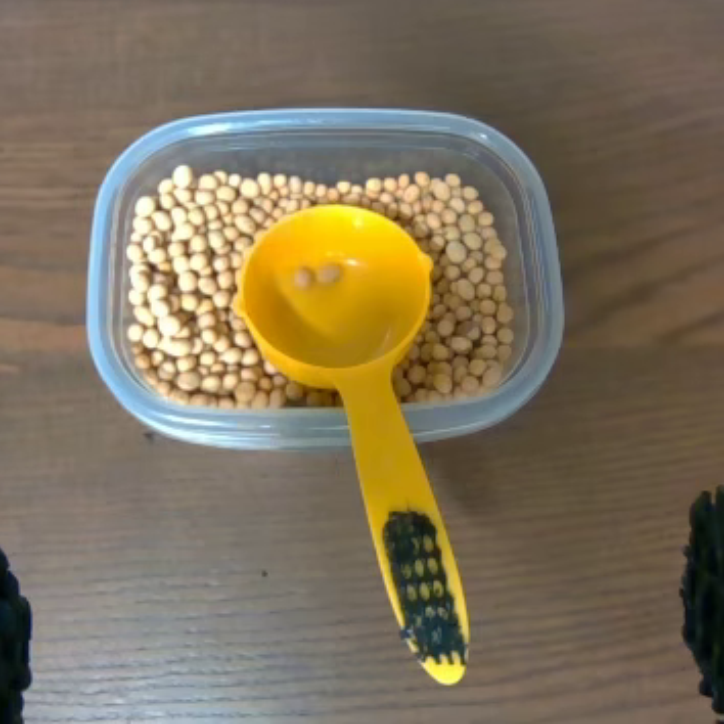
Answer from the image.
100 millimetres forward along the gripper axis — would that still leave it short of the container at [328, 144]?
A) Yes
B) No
A
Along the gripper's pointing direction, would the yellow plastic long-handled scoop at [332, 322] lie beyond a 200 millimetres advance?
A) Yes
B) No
B
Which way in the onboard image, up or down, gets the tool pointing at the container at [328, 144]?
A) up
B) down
A
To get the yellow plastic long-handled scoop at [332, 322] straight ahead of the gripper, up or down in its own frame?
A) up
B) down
B
